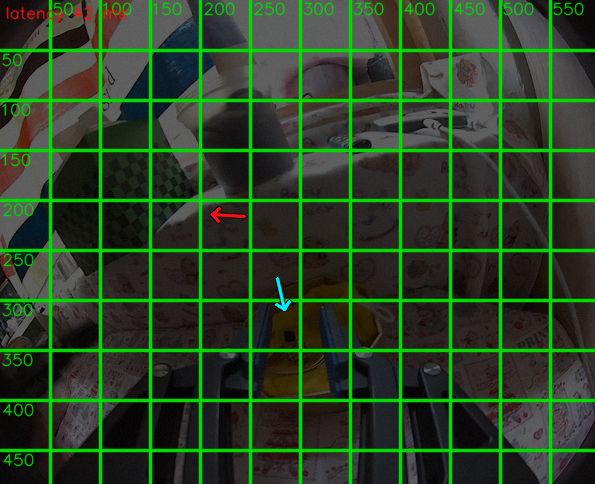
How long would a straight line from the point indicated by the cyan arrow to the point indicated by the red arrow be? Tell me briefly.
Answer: Around 11.3 cm, point to point.
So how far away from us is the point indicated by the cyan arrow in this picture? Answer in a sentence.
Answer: The point indicated by the cyan arrow sits about 21.9 cm away.
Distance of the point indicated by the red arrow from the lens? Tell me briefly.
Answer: Roughly 18.7 cm from the viewpoint.
